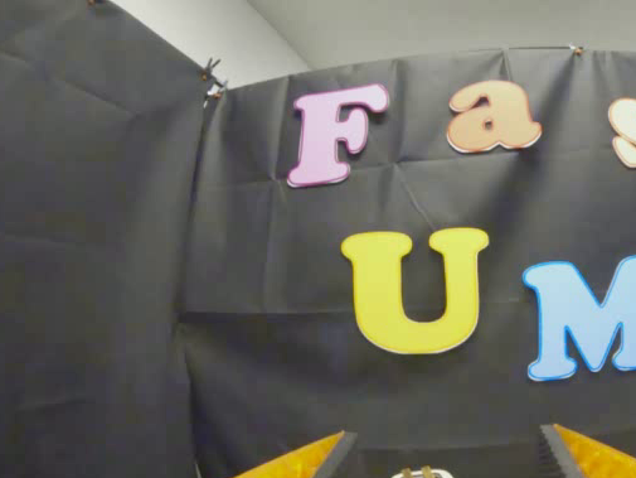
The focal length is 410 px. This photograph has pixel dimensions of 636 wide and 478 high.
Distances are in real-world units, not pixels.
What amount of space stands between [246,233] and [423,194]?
0.519m

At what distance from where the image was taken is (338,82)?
1250mm

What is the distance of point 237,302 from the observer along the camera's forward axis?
1106mm

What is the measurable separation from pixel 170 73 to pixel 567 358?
4.999 ft

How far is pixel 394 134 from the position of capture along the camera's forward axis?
1.092 metres

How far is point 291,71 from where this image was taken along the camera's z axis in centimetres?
292.9

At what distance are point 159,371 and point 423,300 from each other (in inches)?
30.42

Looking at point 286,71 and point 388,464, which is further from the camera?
point 286,71

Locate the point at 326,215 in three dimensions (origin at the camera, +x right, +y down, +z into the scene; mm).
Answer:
(22, -72, 1085)

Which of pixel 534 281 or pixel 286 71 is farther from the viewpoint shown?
pixel 286 71

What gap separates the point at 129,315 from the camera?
1004mm

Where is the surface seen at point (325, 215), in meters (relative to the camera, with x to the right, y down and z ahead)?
(0.019, -0.072, 1.086)

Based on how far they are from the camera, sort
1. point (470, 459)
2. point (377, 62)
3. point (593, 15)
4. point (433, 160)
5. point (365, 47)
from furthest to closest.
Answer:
point (365, 47), point (593, 15), point (377, 62), point (433, 160), point (470, 459)

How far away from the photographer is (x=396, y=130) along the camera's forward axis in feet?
3.592

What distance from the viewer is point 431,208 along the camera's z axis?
0.971 metres

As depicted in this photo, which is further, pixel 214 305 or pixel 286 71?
pixel 286 71

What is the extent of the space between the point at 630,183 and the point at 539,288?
0.384 metres

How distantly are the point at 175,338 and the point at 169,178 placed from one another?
54.1 cm

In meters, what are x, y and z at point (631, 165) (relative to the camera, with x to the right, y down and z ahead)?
(0.748, -0.223, 0.750)

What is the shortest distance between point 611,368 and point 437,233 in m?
0.556

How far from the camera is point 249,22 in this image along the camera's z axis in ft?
8.146

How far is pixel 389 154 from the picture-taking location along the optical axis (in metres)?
1.075

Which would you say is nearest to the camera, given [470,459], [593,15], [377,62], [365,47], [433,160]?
[470,459]
